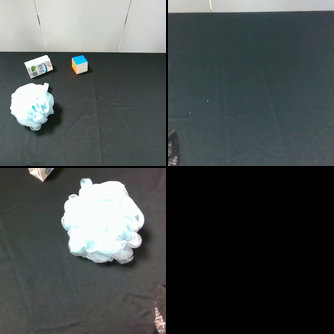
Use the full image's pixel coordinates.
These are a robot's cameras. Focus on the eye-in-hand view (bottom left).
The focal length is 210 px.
The pouf at pixel [103, 222] width in centimeters?
around 13.6 cm
what depth is the pouf at pixel [103, 222] at
Answer in centimeters.
around 32.9 cm
